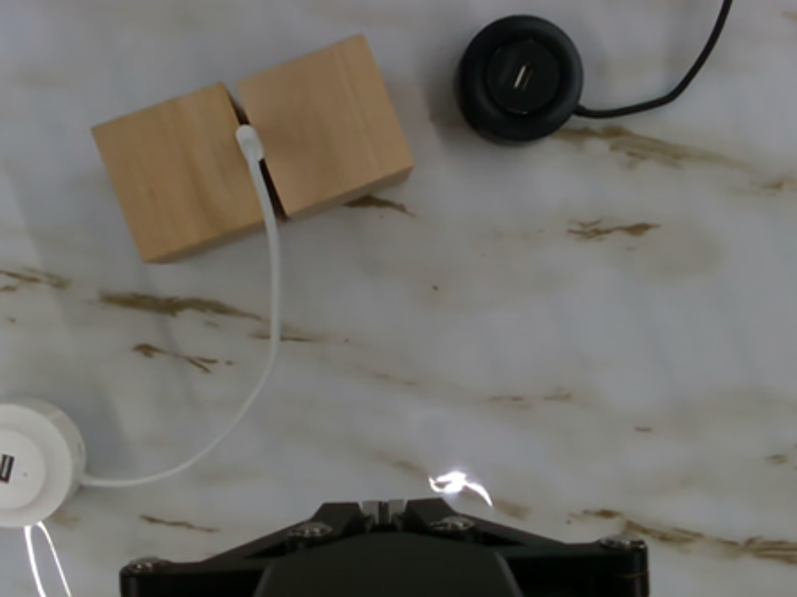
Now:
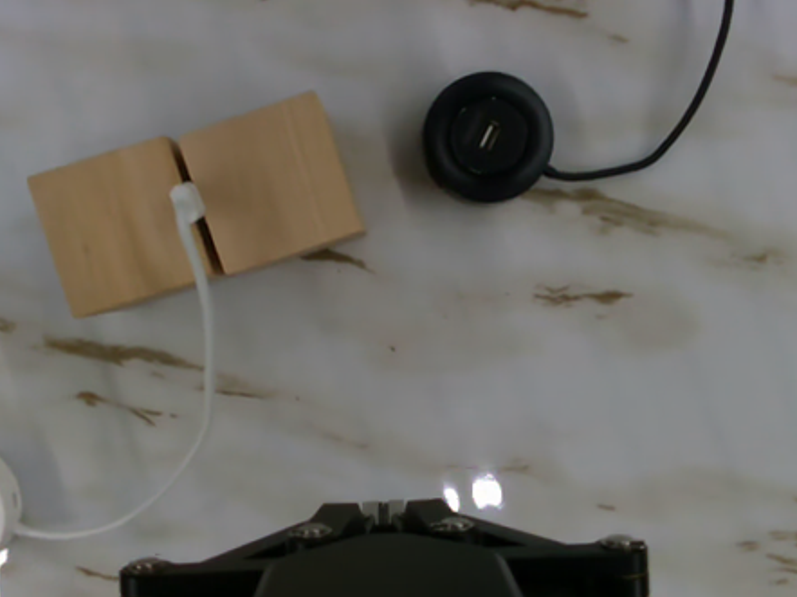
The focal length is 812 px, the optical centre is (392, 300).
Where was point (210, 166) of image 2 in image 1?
[266, 110]
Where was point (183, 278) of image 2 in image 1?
[245, 219]
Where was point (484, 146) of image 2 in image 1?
[518, 87]
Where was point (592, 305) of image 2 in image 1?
[622, 238]
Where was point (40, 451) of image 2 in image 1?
[100, 403]
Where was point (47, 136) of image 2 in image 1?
[93, 95]
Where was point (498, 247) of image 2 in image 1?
[532, 186]
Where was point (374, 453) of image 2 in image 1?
[422, 389]
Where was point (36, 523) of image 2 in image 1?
[100, 472]
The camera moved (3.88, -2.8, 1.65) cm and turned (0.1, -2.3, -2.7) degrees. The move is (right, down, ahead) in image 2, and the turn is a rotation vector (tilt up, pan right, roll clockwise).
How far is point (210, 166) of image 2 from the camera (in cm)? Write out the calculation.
Match in image 1: (266, 110)
Lens distortion: small
Corrected for the turn = (266, 110) rotated by (-0.1, 2.3, 2.7) degrees = (308, 108)
Shift in x = 308 - 210 = 98 px
Pixels from centre = 308 - 392 = -84 px
Depth = (focal length * move right - pixels from centre * move ahead) / shift = (812 * 3.88 - (-84) * 1.65) / 98 = (3150.56 - (-138.6)) / 98 = 3289.16 / 98 = 33.6 cm
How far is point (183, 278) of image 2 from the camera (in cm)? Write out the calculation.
Match in image 1: (245, 219)
Lens distortion: small
Corrected for the turn = (245, 219) rotated by (-0.1, 2.3, 2.7) degrees = (282, 215)
Shift in x = 282 - 183 = 99 px
Pixels from centre = 282 - 392 = -110 px
Depth = (focal length * move right - pixels from centre * move ahead) / shift = (812 * 3.88 - (-110) * 1.65) / 99 = (3150.56 - (-181.5)) / 99 = 3332.06 / 99 = 33.7 cm
